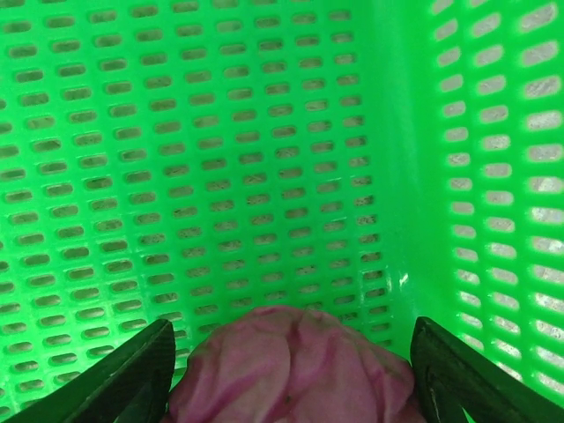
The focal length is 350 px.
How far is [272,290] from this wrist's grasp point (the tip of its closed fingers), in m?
0.022

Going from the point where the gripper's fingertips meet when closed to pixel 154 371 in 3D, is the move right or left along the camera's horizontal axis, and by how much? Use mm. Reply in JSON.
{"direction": "left", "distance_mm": 29}

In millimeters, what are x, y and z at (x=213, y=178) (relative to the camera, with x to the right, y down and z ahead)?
(-22, -10, 107)

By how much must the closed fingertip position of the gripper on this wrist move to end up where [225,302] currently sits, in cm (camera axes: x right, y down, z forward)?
(-2.2, -0.5, 1.7)

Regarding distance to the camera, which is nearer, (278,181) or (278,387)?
(278,387)

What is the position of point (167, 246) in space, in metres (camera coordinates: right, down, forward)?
(-0.037, 0.011, 0.107)

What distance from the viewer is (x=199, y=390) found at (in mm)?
80

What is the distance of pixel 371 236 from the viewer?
0.383 ft

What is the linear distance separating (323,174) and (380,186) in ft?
0.062

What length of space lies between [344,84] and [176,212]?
2.60 inches

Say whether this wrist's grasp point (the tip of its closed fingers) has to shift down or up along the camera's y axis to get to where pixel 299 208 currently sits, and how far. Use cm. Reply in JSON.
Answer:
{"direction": "up", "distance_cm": 3.6}

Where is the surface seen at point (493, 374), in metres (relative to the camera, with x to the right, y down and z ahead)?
(0.036, 0.028, 0.059)

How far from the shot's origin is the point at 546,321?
84 millimetres

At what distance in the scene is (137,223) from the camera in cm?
10.6

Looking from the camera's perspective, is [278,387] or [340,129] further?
[340,129]

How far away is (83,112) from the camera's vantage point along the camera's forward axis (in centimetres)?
10.0

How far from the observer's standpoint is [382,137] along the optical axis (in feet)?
0.361

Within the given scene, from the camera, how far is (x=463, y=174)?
0.099m

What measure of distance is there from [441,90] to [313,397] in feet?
0.294

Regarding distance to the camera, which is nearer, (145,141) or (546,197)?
(546,197)

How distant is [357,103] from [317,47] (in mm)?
21

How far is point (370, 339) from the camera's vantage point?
120 millimetres

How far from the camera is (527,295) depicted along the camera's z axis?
0.088 metres

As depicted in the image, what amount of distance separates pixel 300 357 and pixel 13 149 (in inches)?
3.91
